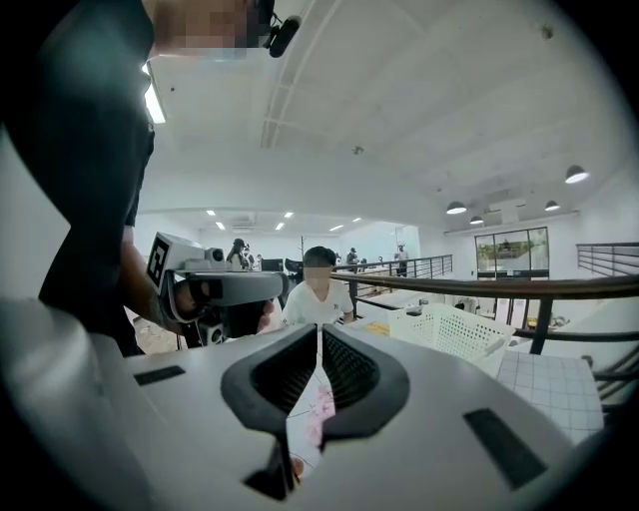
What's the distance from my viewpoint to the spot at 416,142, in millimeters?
2482 mm

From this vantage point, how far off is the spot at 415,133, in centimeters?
224.3 cm

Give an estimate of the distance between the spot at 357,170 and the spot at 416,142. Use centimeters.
148.5 cm

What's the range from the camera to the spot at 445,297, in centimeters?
564.5 cm

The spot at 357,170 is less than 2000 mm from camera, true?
no

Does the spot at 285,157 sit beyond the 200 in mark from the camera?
no

